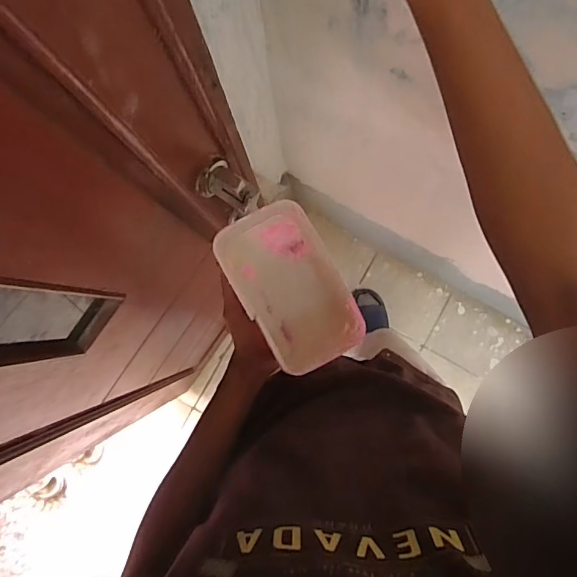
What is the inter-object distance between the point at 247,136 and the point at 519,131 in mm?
672

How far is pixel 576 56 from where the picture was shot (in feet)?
1.45

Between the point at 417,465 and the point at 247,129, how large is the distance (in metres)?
0.71

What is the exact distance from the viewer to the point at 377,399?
51.0cm

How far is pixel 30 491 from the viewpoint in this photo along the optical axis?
1649mm

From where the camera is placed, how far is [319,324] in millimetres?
571

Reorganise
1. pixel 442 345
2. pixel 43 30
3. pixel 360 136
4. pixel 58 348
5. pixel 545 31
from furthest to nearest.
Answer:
pixel 442 345
pixel 360 136
pixel 58 348
pixel 545 31
pixel 43 30

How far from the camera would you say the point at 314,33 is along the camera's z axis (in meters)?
0.66

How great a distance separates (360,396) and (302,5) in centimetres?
52.2

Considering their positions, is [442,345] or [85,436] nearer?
[85,436]

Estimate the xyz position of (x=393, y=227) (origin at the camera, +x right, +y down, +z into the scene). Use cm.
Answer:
(29.5, -17.3, 127.8)

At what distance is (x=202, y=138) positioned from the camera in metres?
0.51

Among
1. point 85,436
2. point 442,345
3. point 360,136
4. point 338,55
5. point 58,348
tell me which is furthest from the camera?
point 442,345

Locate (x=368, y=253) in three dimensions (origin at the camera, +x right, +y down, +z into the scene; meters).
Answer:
(0.281, -0.124, 1.602)

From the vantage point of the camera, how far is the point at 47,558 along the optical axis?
1713mm

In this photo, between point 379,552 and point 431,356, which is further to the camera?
point 431,356

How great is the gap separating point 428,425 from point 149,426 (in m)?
1.47

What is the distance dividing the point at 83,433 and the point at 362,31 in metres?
0.76

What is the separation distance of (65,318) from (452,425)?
1.402 ft

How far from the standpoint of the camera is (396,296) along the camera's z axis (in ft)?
5.27

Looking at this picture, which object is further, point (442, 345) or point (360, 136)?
point (442, 345)

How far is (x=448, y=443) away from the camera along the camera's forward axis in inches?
16.46

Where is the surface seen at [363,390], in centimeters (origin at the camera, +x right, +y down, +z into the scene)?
(8.8, 12.0, 53.1)
